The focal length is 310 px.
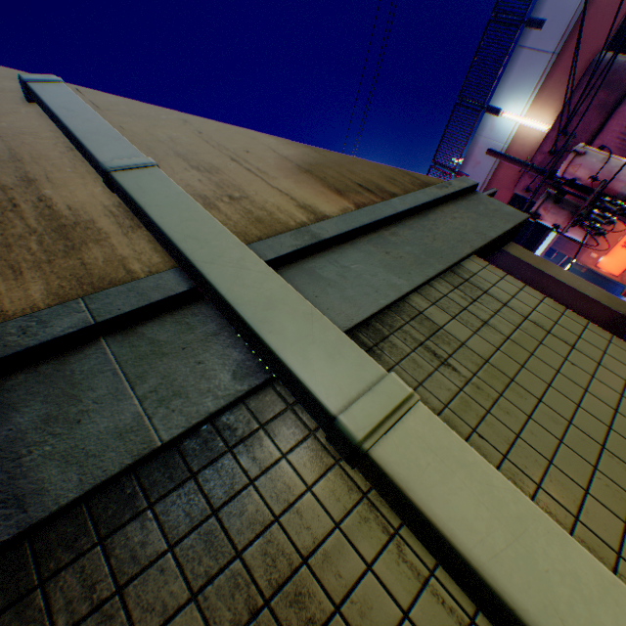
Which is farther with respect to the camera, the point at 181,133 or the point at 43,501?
the point at 181,133

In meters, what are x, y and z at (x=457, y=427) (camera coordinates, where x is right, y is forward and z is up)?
(0.61, 1.32, -0.48)

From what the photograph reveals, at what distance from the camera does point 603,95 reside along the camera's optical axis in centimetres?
930

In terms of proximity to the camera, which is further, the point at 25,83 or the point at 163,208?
the point at 25,83

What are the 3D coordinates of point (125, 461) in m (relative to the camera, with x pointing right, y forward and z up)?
(-0.60, 1.01, -0.48)

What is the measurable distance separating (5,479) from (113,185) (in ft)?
5.35

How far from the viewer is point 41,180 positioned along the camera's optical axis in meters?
2.18

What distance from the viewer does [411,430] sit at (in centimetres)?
100

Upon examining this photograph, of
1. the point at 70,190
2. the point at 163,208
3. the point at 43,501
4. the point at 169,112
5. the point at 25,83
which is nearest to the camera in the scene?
the point at 43,501

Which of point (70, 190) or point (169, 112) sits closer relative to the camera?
point (70, 190)

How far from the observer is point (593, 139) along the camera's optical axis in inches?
389

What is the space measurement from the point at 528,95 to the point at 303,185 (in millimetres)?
13193

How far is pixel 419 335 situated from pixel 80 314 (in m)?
1.58

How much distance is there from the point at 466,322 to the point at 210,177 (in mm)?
2250

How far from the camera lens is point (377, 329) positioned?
166 centimetres

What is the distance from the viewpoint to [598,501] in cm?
119

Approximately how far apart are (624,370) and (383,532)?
5.58 feet

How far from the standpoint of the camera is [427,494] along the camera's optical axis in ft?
2.87

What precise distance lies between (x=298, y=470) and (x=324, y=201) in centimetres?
214

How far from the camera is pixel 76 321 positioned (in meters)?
1.27

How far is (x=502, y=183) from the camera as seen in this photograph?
12.8 metres

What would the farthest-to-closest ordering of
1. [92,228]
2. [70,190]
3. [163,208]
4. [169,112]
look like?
[169,112] → [70,190] → [92,228] → [163,208]

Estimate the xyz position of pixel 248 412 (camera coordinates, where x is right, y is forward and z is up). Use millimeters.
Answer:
(-251, 1227, -389)
